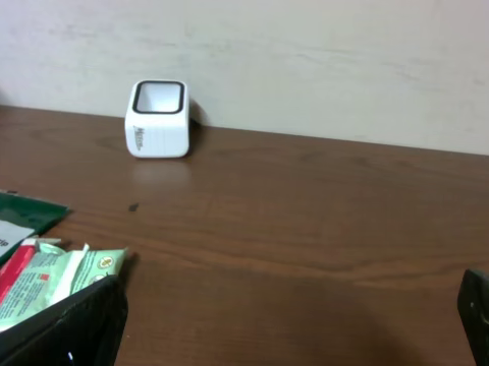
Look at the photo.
| lateral correction for the green packet at x=61, y=270 | left |
| the green packet at x=61, y=270 z-depth | 0.269m |
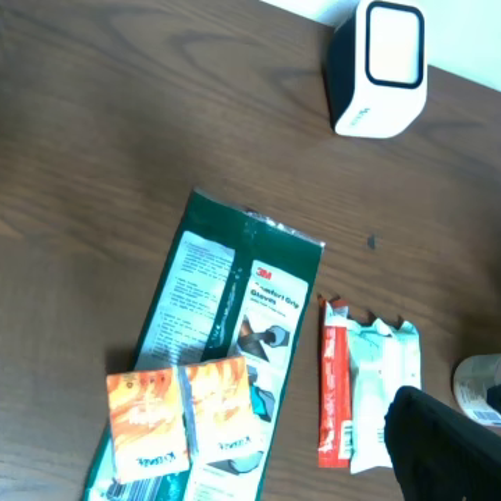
| lateral correction for the green packet at x=227, y=311 | right |
| the red packet at x=336, y=433 z-depth | 0.396m |
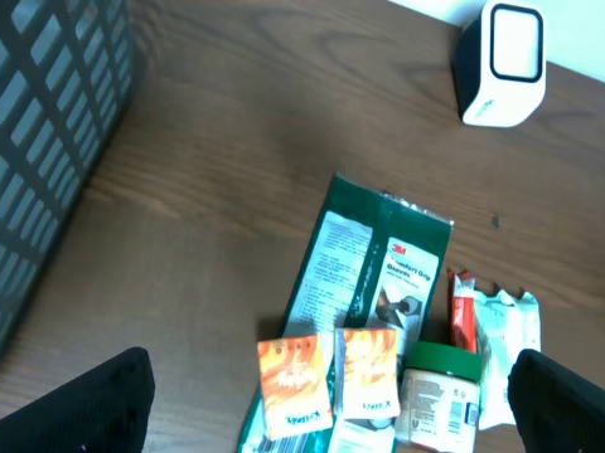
| lateral correction for the barcode at x=455, y=419 | right |
| the barcode at x=455, y=419 z-depth | 0.329m |
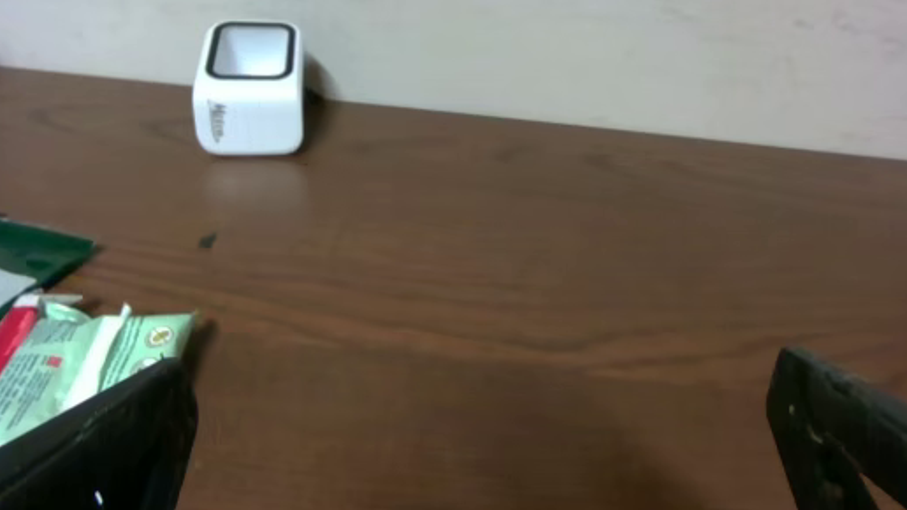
| lateral correction for the green packet at x=79, y=354 | left |
| the green packet at x=79, y=354 z-depth | 0.267m |
